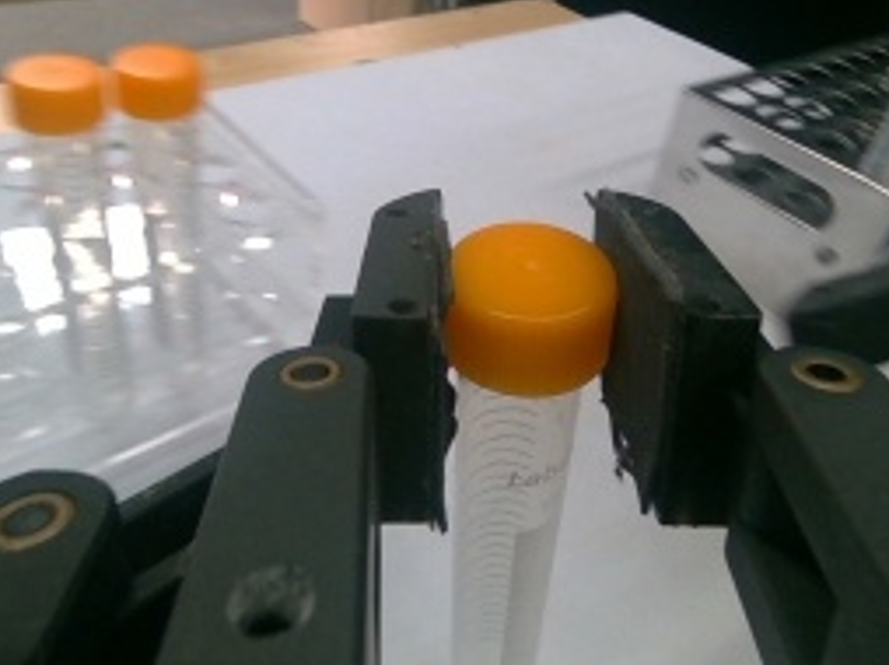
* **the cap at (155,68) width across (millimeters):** 20
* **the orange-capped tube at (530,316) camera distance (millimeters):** 92
